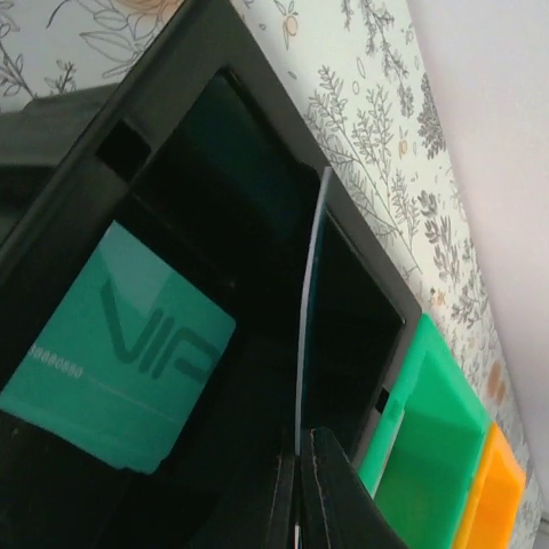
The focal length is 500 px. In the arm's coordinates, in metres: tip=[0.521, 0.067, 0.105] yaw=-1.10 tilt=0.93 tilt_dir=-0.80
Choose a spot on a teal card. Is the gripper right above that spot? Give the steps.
Teal card: at (120, 360)
Going straight down, the gripper lands at: (92, 363)
Error right in the picture ≈ 0.009 m
Error up in the picture ≈ -0.002 m
Picture right, in the arm's axes = (cos(yaw), sin(yaw)) = (cos(-1.10), sin(-1.10)) = (0.454, -0.891)
Picture up, in the arm's axes = (-sin(yaw), cos(yaw)) = (0.891, 0.454)
Move = error right × picture right + error up × picture up = 0.009 × (0.454, -0.891) + (-0.002) × (0.891, 0.454) = (0.002, -0.009) m
Goal = tip + move = (0.521, 0.067) + (0.002, -0.009) = (0.523, 0.058) m
Length of the move = √(0.002² + (-0.009)²) = 0.009 m
Lined up (within 0.02 m)? 0.009 < 0.02, so yes
